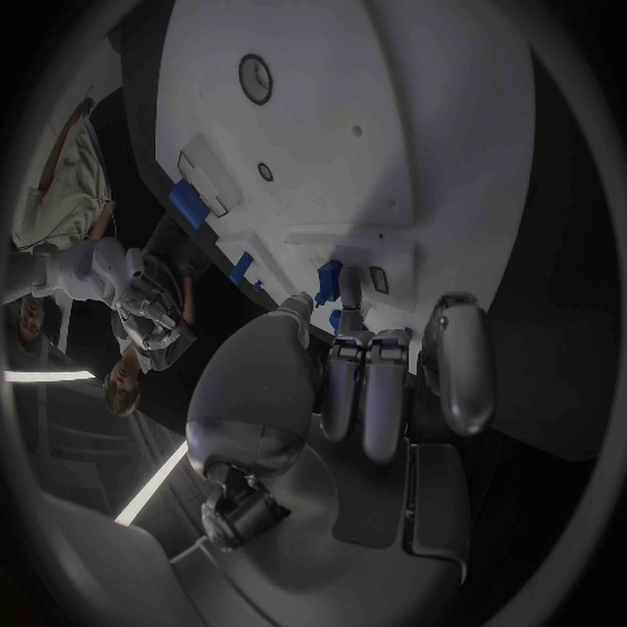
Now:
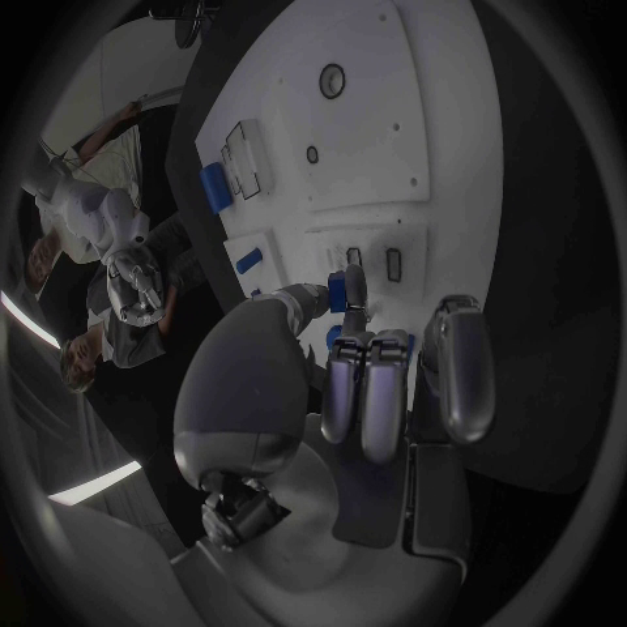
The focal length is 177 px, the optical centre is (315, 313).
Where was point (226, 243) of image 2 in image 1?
[218, 243]
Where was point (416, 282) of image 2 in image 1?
[405, 297]
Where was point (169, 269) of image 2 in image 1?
[176, 264]
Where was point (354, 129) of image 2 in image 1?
[302, 139]
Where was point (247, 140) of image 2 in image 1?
[197, 166]
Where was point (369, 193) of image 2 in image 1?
[338, 213]
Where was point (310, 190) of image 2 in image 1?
[275, 206]
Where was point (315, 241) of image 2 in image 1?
[296, 250]
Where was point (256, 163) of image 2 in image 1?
[215, 186]
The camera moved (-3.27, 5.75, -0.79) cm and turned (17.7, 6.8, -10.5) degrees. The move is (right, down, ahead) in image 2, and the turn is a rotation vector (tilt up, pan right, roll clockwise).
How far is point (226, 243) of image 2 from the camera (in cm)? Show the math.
Same point in image 1: (218, 243)
Lens distortion: too large to triangulate
Depth ≈ 29.0 cm
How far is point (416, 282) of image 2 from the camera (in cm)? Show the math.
Same point in image 1: (405, 297)
Lens distortion: too large to triangulate
Depth ≈ 12.7 cm
